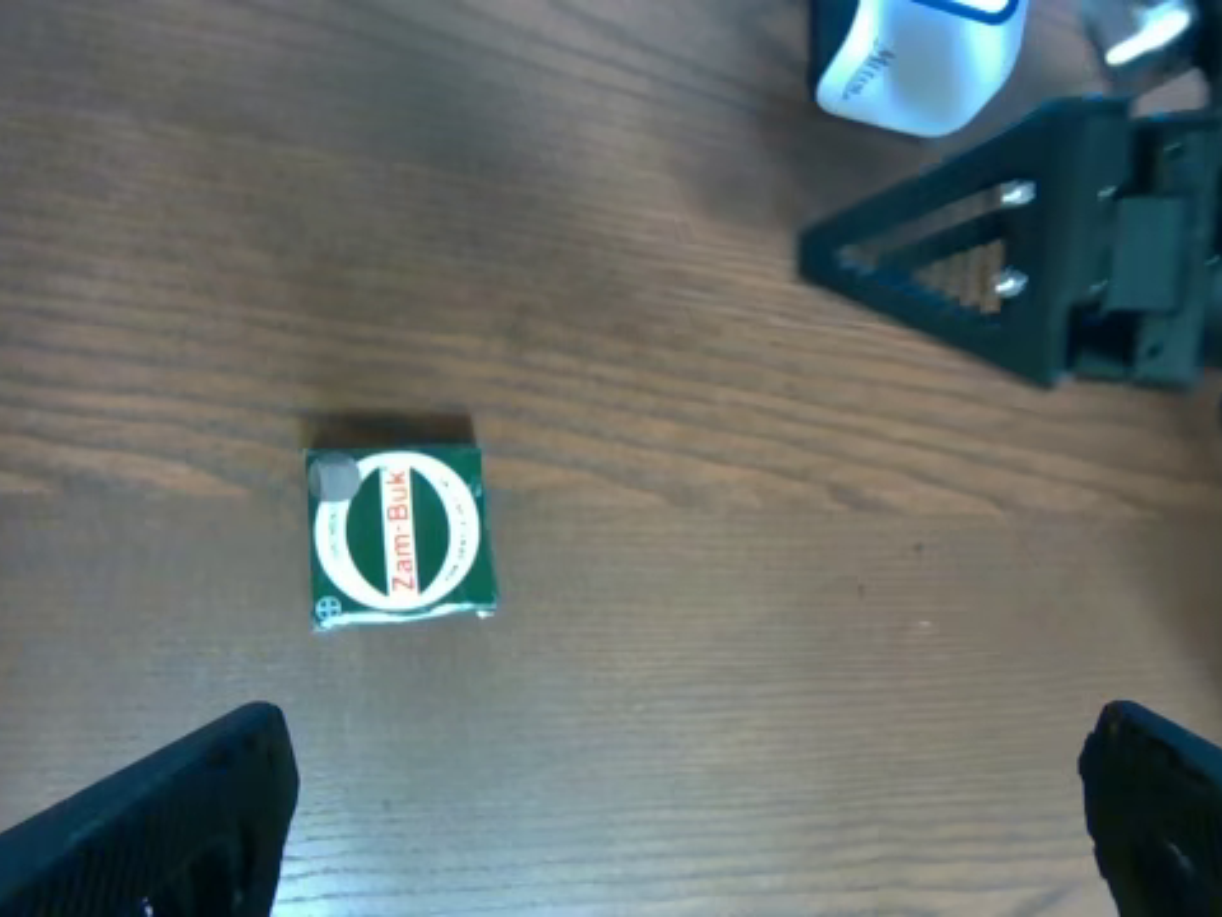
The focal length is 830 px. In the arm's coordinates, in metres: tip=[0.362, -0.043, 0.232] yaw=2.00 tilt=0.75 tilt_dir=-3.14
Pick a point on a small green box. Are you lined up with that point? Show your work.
Small green box: at (395, 497)
Going straight down, the gripper lands at: (450, 668)
Error right in the image: about -0.026 m
Error up in the image: about 0.060 m
Image right, in the arm's axes = (cos(yaw), sin(yaw)) = (cos(2.00), sin(2.00)) = (-0.416, 0.909)
Image up, in the arm's axes = (-sin(yaw), cos(yaw)) = (-0.909, -0.416)
Move = error right * image right + error up * image up = -0.026 * (-0.416, 0.909) + 0.060 * (-0.909, -0.416) = (-0.044, -0.049) m
Target = tip + move = (0.362, -0.043) + (-0.044, -0.049) = (0.318, -0.092) m
Distance to move = sqrt((-0.044)^2 + (-0.049)^2) = 0.066 m
Lined up (within 0.02 m)? 0.066 >= 0.02, so no
